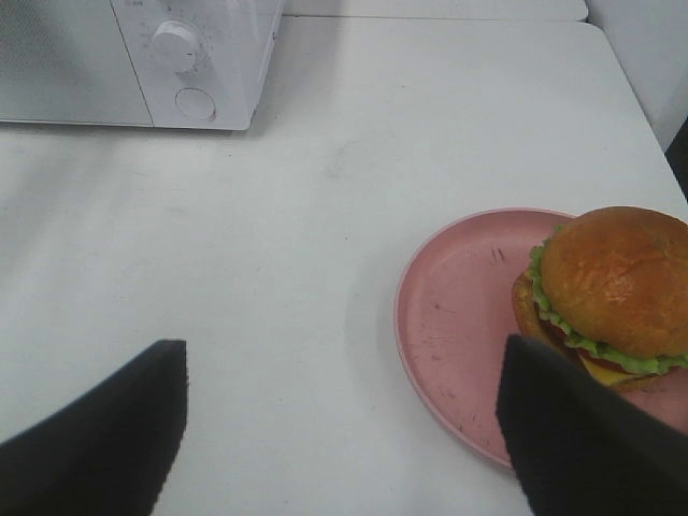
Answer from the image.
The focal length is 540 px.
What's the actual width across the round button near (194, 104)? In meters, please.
0.03 meters.
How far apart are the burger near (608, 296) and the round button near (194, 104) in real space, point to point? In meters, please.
0.38 meters.
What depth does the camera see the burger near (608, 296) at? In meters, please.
0.31 meters.
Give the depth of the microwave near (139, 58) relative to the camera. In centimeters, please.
46 centimeters.
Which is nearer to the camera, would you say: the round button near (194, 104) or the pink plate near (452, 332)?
The pink plate.
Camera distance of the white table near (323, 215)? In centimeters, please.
47 centimeters.
